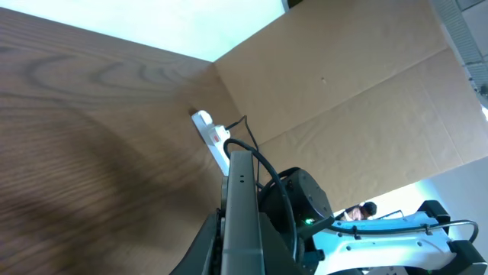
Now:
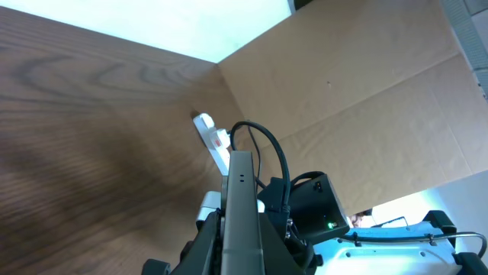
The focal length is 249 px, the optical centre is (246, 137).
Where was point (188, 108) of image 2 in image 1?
[187, 106]
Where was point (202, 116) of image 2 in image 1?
[200, 113]
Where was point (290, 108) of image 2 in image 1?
[286, 104]
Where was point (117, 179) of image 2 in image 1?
[121, 173]
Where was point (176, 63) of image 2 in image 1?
[173, 62]
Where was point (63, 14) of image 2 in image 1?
[64, 15]
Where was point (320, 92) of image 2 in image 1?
[315, 88]
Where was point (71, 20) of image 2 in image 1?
[71, 21]
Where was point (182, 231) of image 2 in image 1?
[184, 223]
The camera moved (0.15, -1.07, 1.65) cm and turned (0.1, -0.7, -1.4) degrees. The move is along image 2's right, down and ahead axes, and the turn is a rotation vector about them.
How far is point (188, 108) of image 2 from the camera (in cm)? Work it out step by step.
In image 1: (187, 106)
Lens distortion: small
Corrected for the turn = (187, 106) rotated by (-0.1, 0.7, 1.4) degrees = (191, 105)
Disparity in x = 191 - 188 = 3 px, too small to triangulate
Depth ≈ 66.8 cm
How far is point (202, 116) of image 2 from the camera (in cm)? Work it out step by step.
In image 1: (200, 113)
Lens distortion: small
Corrected for the turn = (200, 113) rotated by (-0.1, 0.7, 1.4) degrees = (204, 112)
Disparity in y = 112 - 116 = -4 px, too small to triangulate
Depth ≈ 65.2 cm
